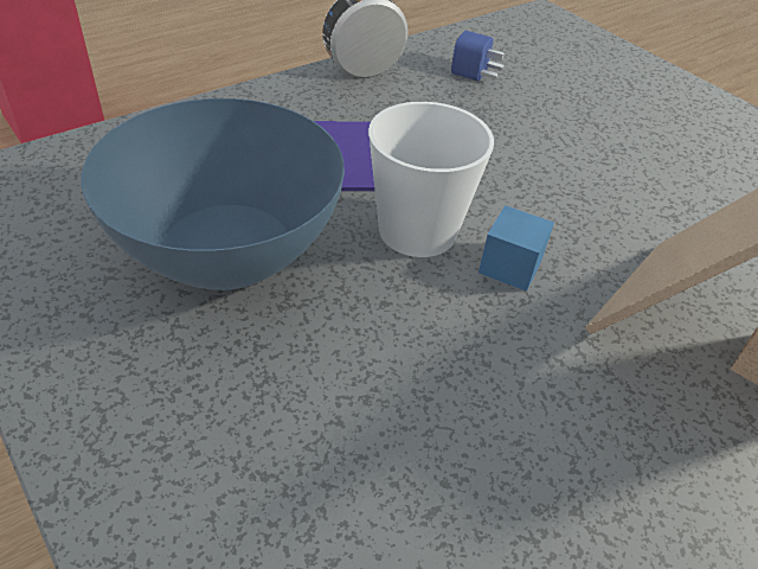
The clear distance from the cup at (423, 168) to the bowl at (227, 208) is 2.1 centimetres.
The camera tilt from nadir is 45°.
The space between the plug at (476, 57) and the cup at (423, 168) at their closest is 22.0 centimetres.
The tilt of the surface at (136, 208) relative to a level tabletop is 56°.
